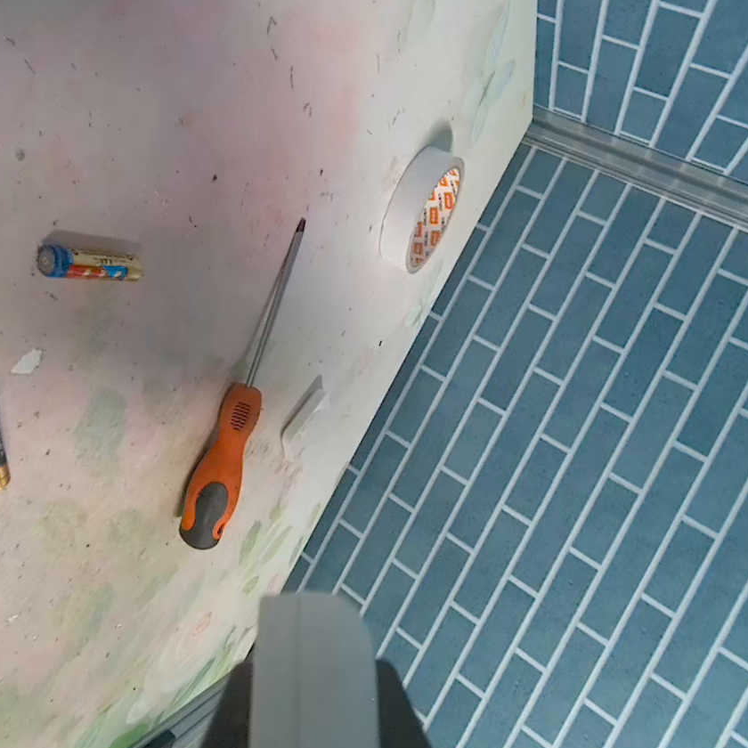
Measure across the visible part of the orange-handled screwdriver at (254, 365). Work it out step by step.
Physical size: about 19.8 cm
Edge pixels: (194, 546), (304, 218)
Apparent size = sqrt((304 - 194)^2 + (546 - 218)^2) = 346 px
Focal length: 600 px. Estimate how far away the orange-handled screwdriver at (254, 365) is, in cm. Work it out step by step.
Depth = focal length * physical size / apparent size = 600 * 19.8 / 346 = 34.3 cm
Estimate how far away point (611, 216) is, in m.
0.74
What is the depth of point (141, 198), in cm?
23.5
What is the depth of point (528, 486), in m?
0.71
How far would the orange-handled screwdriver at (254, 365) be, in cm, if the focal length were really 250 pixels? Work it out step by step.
Depth = focal length * physical size / apparent size = 250 * 19.8 / 346 = 14.3 cm
